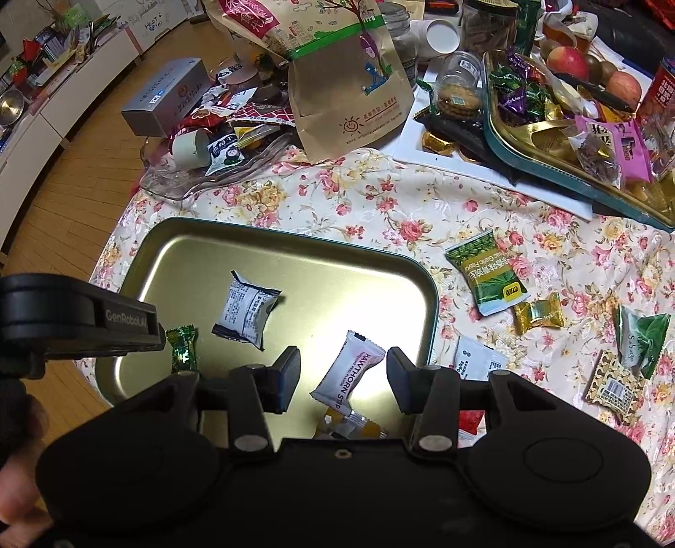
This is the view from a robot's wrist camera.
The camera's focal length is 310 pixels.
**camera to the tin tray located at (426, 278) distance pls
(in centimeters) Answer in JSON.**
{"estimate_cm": 24.3}

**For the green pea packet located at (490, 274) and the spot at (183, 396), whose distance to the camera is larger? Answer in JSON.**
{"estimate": "green pea packet located at (490, 274)"}

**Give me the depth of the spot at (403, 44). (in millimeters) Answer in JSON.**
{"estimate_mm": 300}

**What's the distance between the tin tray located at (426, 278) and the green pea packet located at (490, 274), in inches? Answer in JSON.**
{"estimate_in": 2.3}

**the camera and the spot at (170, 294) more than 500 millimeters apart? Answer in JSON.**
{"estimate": false}

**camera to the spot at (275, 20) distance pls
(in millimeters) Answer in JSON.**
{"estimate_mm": 213}

